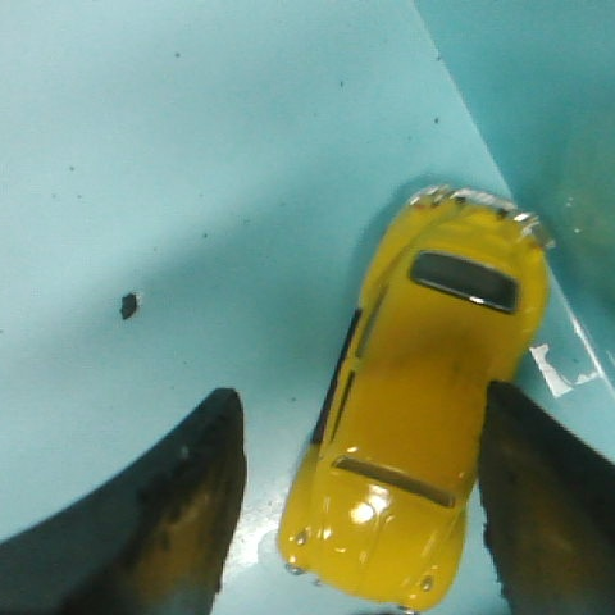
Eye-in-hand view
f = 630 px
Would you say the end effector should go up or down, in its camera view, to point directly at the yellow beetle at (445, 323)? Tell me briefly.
That's a move up.
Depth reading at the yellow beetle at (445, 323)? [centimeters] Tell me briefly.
That's 14.4 cm.
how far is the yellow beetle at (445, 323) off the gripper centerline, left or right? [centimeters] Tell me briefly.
About 2.0 cm right, I think.
